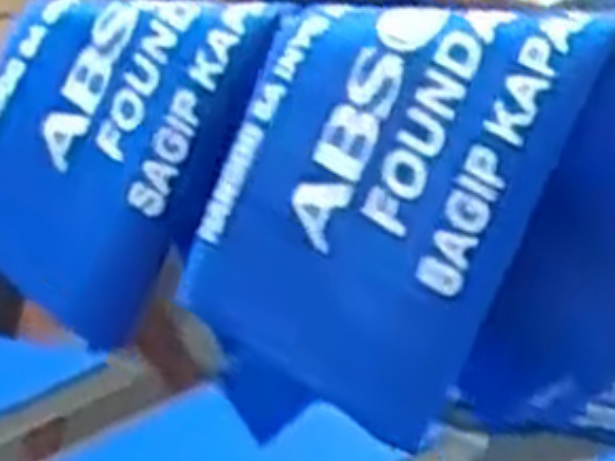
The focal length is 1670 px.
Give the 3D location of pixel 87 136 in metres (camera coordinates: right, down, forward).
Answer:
(-0.104, -0.045, 0.799)

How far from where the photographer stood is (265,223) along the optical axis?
2.365 feet

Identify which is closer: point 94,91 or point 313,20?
point 313,20

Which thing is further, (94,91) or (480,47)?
(94,91)

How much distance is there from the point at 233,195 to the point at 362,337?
0.087 meters

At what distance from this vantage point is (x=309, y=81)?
70.5 centimetres

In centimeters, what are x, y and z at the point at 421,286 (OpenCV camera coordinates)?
(4.6, 2.3, 67.3)

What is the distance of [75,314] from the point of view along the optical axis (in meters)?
0.804

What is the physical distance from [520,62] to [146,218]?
22.4cm

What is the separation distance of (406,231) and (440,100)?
5.5 centimetres

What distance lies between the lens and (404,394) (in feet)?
2.239

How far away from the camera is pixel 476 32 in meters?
0.662

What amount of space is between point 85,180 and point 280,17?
13.4cm

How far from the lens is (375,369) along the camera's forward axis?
695mm

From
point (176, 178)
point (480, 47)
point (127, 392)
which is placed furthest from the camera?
point (127, 392)

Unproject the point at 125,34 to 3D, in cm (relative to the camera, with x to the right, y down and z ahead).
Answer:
(-8.5, -9.2, 78.8)

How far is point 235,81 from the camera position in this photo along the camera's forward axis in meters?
0.747

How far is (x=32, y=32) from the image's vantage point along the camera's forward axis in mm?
817

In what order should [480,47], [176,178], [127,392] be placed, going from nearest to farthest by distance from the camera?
[480,47], [176,178], [127,392]

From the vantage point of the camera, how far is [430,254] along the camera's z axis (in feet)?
2.195

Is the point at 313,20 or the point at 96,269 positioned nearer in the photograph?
the point at 313,20

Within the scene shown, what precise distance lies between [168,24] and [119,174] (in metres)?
0.077

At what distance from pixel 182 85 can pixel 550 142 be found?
194 mm
